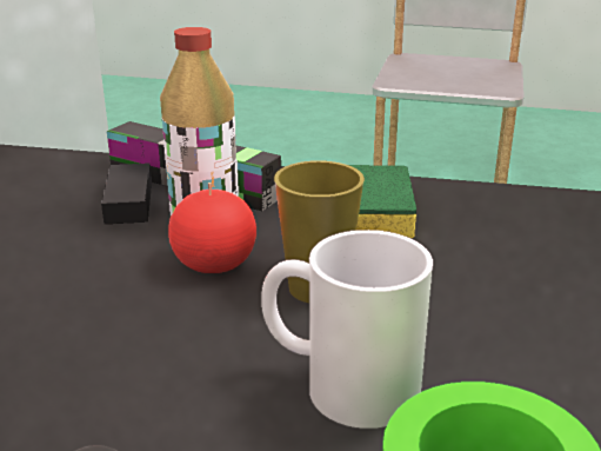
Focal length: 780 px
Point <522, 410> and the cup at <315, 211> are 21.1 cm apart.
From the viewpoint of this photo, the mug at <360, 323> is 44.9 cm away.
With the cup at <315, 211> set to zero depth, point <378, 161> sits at 182.6 cm.
